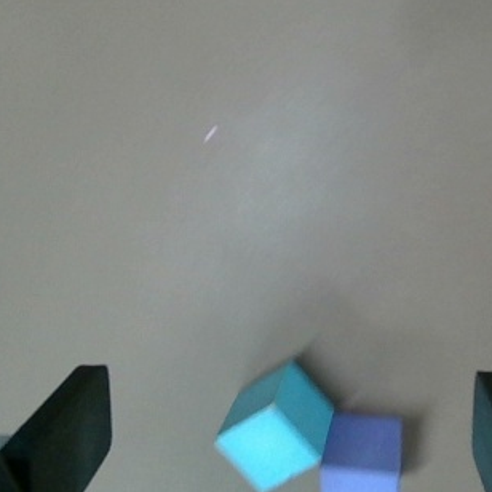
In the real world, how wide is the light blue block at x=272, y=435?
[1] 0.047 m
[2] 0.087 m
2
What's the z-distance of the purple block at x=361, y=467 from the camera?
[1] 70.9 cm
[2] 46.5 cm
2
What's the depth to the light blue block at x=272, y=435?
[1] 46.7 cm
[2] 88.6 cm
1
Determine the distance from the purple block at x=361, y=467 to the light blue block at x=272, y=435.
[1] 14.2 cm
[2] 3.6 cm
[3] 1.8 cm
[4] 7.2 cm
4
